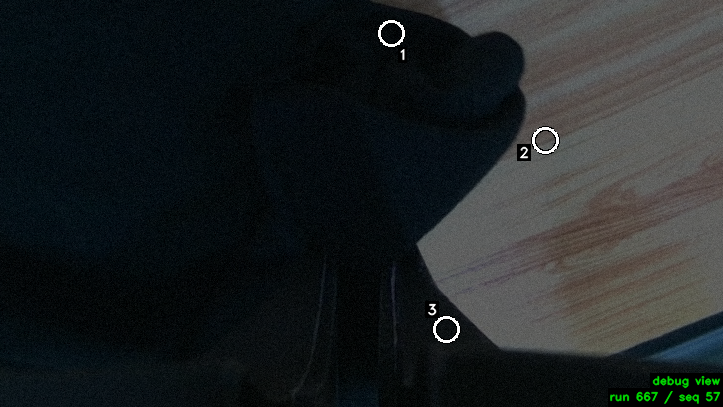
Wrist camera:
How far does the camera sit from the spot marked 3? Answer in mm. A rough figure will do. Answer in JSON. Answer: {"estimate_mm": 89}
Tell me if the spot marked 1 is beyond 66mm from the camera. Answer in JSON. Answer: {"estimate": true}
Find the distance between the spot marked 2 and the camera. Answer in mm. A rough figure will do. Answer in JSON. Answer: {"estimate_mm": 180}
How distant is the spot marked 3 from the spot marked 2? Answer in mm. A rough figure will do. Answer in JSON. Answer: {"estimate_mm": 106}
